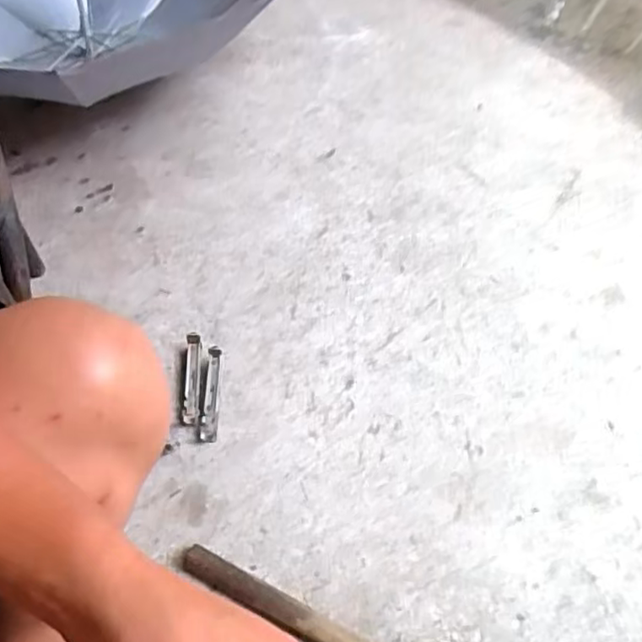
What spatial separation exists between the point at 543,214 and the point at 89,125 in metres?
0.85

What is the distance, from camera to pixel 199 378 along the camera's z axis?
3.023 ft

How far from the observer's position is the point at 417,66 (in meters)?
1.47

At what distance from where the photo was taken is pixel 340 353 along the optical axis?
3.289 ft

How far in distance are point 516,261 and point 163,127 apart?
687 mm

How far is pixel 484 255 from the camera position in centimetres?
115.5

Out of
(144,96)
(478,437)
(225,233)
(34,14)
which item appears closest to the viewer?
(478,437)

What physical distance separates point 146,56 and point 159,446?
2.865ft

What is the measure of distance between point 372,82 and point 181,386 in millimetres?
817

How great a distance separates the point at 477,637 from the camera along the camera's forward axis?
2.537 feet

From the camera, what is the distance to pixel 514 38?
61.81 inches

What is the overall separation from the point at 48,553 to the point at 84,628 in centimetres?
3.8

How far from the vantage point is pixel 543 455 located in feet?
3.11

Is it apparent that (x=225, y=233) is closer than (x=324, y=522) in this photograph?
No

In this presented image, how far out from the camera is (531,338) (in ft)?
3.50

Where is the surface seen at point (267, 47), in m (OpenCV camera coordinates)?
(-0.126, -0.581, 1.469)

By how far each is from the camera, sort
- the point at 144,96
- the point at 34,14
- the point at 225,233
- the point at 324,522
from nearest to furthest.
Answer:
the point at 324,522
the point at 225,233
the point at 144,96
the point at 34,14

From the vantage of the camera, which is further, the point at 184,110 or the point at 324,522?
the point at 184,110

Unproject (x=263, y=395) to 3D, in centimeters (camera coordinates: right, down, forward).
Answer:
(-8.7, 11.1, 94.5)

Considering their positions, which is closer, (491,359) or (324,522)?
(324,522)

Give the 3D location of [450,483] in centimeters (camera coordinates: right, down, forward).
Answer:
(17.1, 22.3, 89.3)

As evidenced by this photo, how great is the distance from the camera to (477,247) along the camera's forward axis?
116.5 centimetres

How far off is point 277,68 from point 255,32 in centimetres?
10.6
